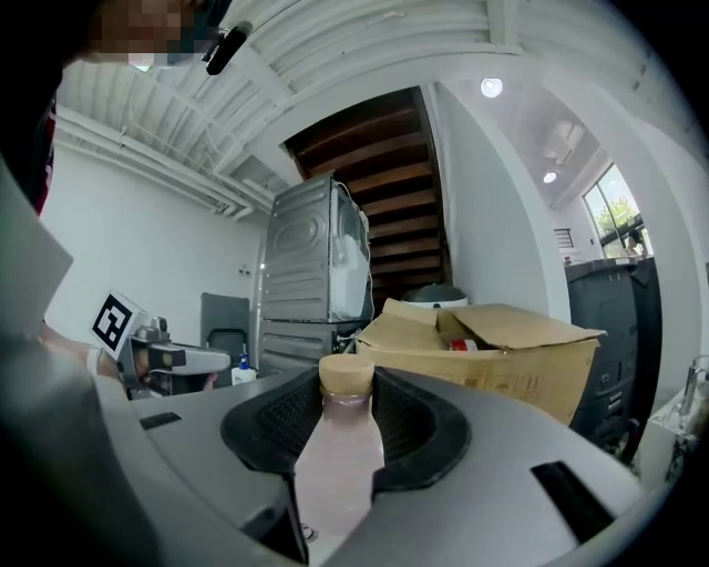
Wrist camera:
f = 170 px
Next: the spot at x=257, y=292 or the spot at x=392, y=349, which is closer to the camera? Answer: spot at x=392, y=349
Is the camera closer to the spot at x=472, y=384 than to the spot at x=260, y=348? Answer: yep
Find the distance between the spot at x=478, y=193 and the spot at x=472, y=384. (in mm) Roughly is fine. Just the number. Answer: 1052
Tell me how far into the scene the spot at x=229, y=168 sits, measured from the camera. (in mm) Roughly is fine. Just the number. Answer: 1324
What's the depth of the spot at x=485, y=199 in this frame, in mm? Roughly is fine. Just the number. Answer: 722
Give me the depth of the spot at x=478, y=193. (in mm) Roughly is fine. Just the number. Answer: 797
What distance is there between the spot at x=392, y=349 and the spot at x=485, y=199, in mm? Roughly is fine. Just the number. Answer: 954
